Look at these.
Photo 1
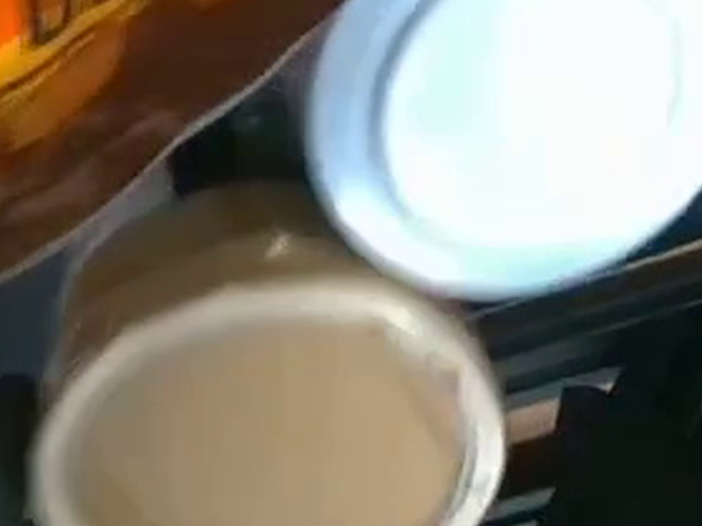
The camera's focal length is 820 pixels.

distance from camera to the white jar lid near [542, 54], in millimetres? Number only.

88

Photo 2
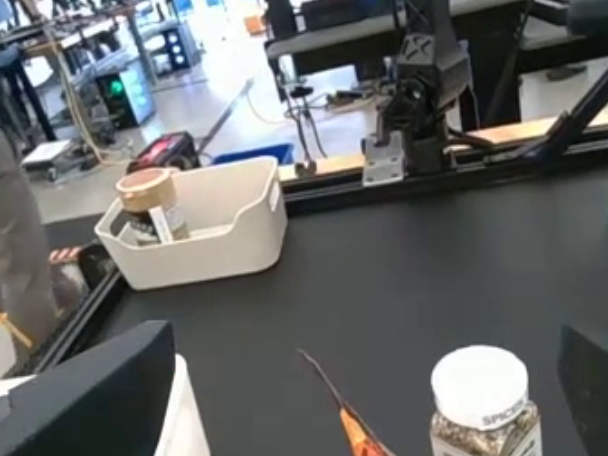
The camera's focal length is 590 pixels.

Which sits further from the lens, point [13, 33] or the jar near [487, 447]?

point [13, 33]

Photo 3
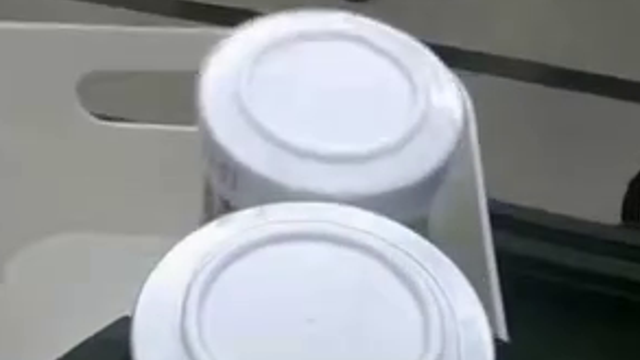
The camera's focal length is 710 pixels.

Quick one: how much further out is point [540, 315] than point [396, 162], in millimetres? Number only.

113

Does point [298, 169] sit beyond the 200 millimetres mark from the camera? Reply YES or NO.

NO

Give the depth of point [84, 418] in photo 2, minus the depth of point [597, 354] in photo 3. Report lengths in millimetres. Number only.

-150

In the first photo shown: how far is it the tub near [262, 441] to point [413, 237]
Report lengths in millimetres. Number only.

34

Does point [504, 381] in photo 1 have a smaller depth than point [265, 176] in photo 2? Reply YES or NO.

YES

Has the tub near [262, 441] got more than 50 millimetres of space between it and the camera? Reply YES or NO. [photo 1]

YES

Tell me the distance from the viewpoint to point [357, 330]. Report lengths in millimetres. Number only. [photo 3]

91

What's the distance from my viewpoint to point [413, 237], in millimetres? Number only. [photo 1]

97

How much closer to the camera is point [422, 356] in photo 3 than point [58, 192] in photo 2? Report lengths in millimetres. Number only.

3712

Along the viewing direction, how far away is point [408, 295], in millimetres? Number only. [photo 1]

100

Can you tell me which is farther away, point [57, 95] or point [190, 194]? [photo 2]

point [57, 95]

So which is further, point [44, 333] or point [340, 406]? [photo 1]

point [44, 333]

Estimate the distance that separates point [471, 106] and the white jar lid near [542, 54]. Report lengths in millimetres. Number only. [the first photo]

9

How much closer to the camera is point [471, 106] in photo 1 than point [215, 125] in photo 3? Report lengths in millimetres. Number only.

31

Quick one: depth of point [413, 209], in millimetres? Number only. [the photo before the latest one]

682

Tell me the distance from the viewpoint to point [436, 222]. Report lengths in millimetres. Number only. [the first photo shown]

96

